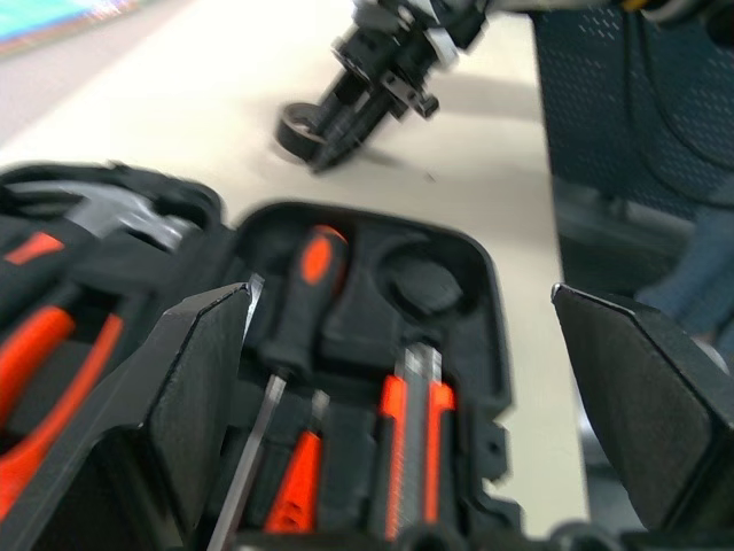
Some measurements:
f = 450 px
### Would the spot at [272, 397] be farther from the viewpoint than the spot at [187, 355]? True or false?
True

### Would the spot at [166, 188] be farther from the viewpoint than the spot at [161, 26]? True or false?
False

### Would the spot at [379, 505] be farther from the viewpoint than the spot at [353, 78]? True or false?
False

### Find the real distance, not the image one, between the spot at [353, 78] and the spot at [166, 188]. [metres]
0.15 metres

### How far does the camera sit from the spot at [16, 432] in metres?
0.17 metres

### Work out how far the spot at [161, 26] is from the spot at [379, 505]. [metres]
0.49 metres

